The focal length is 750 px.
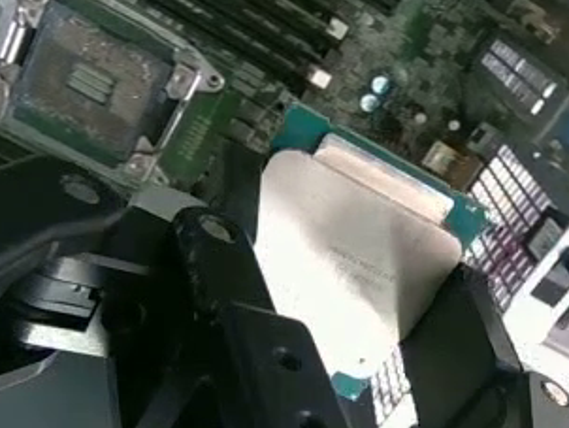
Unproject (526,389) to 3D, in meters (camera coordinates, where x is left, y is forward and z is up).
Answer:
(-0.038, 0.114, -0.027)

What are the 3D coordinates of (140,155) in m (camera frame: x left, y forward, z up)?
(0.068, 0.356, 0.027)

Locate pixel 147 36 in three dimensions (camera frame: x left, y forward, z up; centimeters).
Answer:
(6.0, 33.8, 7.8)

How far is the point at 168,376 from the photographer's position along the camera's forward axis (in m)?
0.098

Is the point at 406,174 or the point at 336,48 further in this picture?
the point at 336,48

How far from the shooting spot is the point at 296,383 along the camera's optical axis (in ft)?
0.268

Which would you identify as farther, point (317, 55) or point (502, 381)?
point (317, 55)

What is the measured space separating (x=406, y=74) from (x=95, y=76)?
14.1 cm

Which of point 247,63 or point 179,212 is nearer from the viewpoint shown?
point 179,212

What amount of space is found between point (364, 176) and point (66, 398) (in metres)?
0.208

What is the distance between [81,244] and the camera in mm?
101

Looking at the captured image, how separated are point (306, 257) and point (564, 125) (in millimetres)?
132

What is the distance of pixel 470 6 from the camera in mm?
334

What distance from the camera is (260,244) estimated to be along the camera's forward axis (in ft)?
0.469

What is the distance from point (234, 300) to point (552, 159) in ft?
0.587

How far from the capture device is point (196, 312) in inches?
3.66

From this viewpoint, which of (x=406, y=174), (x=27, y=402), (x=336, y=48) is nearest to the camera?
(x=406, y=174)

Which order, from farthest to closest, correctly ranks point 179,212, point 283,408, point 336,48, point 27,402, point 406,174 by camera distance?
1. point 336,48
2. point 27,402
3. point 406,174
4. point 179,212
5. point 283,408

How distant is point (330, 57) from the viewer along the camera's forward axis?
323 millimetres

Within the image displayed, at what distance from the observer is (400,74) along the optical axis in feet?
1.133

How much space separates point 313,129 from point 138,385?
58mm

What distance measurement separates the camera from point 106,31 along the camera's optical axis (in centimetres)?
33.6

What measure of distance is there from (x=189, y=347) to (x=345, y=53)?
0.265 m
